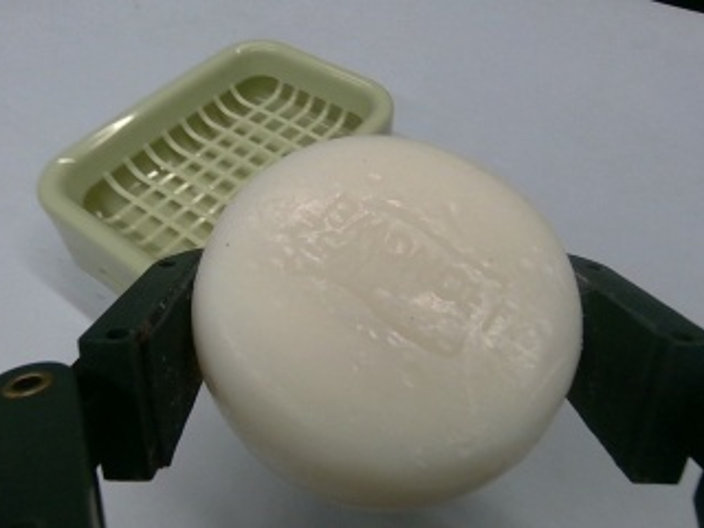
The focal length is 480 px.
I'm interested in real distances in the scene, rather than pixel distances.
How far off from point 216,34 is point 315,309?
0.839 ft

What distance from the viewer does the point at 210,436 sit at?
5.62 inches

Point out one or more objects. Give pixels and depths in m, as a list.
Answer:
- soap dish (210, 155): 0.194 m

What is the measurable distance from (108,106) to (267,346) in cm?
21.6

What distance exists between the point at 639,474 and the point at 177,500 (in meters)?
0.115

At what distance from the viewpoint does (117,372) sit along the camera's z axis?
6.6 cm

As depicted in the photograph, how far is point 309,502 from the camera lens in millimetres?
134

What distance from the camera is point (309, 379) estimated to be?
2.63 inches

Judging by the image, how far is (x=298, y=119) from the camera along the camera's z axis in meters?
0.203

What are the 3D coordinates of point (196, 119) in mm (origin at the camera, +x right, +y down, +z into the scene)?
(-65, -60, 196)

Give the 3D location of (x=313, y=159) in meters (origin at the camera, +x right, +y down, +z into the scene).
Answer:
(-0.007, -0.019, 0.085)

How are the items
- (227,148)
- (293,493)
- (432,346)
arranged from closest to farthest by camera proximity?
(432,346)
(293,493)
(227,148)

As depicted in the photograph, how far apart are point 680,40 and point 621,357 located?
28.8 centimetres

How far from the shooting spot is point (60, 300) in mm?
167

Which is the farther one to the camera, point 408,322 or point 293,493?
point 293,493

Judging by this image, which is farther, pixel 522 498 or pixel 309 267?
pixel 522 498

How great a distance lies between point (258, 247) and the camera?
7.6 cm

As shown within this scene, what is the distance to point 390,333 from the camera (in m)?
0.070
